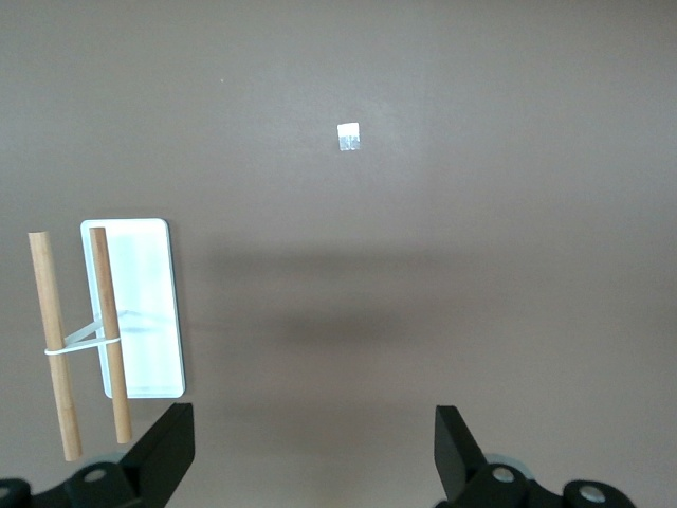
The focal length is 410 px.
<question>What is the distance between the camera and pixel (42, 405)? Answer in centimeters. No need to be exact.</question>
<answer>Depth: 56 cm.</answer>
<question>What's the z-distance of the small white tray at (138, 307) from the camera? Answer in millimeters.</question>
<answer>I'd say 528 mm.</answer>
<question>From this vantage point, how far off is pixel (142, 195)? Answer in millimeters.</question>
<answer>Pixel (142, 195) sits about 503 mm away.</answer>
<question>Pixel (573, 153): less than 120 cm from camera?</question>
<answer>yep</answer>
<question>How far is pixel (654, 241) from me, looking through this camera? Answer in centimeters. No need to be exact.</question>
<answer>Somewhere near 51 cm.</answer>
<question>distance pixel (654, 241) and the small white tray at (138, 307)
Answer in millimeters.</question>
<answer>My estimate is 662 mm.</answer>
